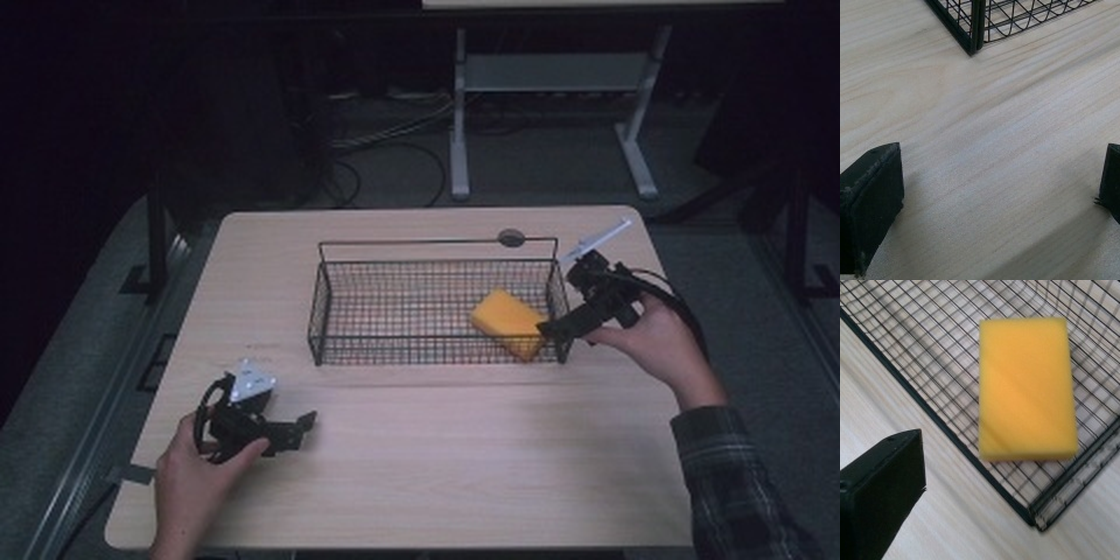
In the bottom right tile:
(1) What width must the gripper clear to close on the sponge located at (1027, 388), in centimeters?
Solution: 7 cm.
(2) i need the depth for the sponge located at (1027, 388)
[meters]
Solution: 0.18 m.
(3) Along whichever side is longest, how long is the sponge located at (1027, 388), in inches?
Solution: 4 in.
